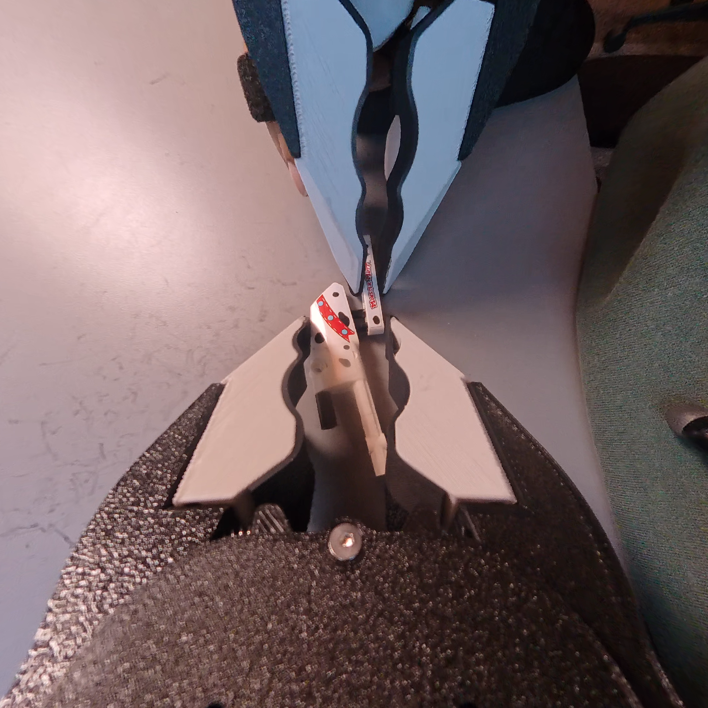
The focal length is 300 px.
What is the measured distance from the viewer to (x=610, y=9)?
1.15m

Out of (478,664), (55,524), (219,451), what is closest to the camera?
(478,664)

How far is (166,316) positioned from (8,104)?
178 mm

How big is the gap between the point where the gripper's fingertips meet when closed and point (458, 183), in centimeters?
10.8

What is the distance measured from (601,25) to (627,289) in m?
1.79

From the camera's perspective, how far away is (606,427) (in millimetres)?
138

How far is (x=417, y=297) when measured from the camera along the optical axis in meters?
0.16

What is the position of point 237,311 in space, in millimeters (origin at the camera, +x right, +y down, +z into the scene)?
(-61, -22, 156)

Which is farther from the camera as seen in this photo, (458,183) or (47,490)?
(458,183)

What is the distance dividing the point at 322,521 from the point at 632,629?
0.11m

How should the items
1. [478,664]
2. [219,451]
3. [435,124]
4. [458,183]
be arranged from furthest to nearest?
[458,183]
[435,124]
[219,451]
[478,664]

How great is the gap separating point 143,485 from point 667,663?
0.671ft

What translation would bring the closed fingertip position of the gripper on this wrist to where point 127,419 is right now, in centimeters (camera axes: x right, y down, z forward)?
(-10.9, 4.6, -1.0)

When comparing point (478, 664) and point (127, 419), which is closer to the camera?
point (478, 664)

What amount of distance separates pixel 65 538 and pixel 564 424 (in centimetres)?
23.5

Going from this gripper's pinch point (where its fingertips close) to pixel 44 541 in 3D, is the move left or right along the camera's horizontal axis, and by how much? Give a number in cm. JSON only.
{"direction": "left", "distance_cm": 13.6}

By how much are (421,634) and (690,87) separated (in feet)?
0.82

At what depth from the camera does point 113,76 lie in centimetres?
18.8

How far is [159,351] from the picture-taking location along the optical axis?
0.15 metres

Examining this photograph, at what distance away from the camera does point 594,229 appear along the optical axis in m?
0.16

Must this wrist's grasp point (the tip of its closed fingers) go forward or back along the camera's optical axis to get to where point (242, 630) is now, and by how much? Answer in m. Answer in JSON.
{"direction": "back", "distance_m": 0.110}

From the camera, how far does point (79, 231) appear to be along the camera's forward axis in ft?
0.54

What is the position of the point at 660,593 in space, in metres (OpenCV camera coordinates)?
(0.125, 0.098, 0.121)

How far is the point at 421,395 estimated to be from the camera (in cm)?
9.1

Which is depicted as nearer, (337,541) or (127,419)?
(337,541)

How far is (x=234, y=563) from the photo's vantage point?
0.05 metres

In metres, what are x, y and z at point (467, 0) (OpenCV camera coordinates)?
(0.034, -0.106, 0.089)
